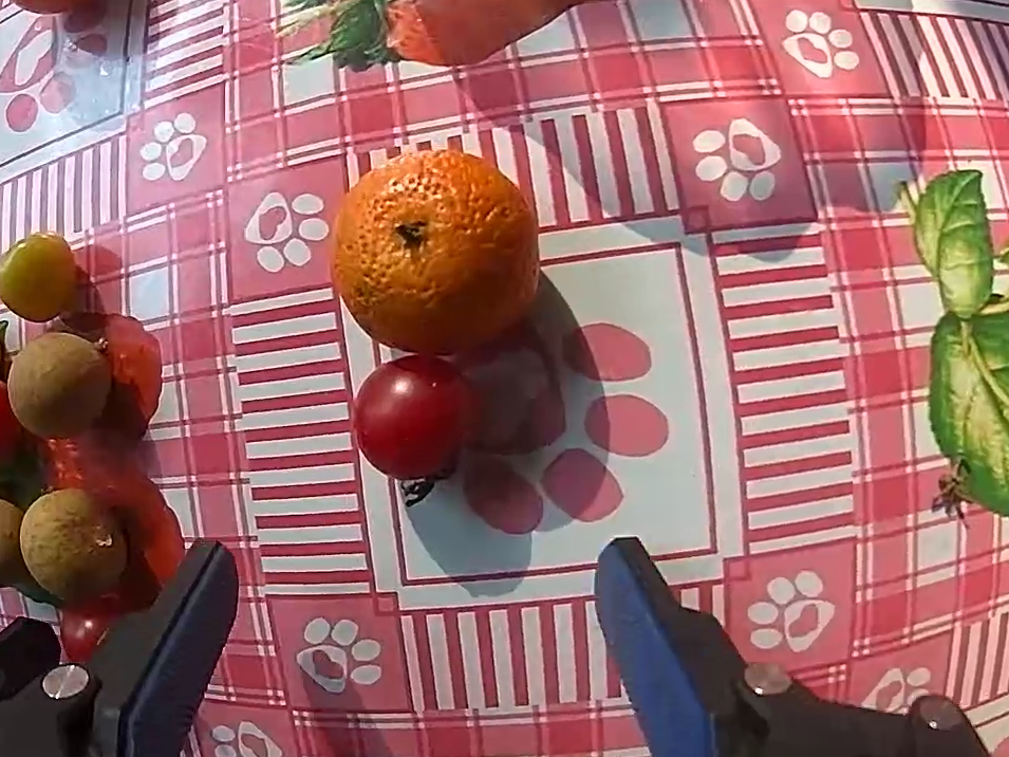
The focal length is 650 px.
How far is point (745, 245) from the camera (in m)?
0.114
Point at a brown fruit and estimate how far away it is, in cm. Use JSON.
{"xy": [57, 382], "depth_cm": 12.7}
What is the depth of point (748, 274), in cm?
11.4
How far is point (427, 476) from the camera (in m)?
0.115
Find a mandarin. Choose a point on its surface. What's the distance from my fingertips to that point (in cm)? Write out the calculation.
Where the fingertips would meet: pixel (420, 565), depth ~ 12.9 cm
Mandarin: pixel (432, 253), depth ~ 9.9 cm
Ahead = object depth - fingertip depth = 9.9 - 12.9 = -3.0 cm
Right of the fingertips ~ 0.2 cm
Down from the fingertips ~ -5.7 cm
Straight-line distance = sqrt(ahead**2 + right**2 + down**2) = sqrt((-3.0)**2 + 0.2**2 + (-5.7)**2) = 6.4 cm
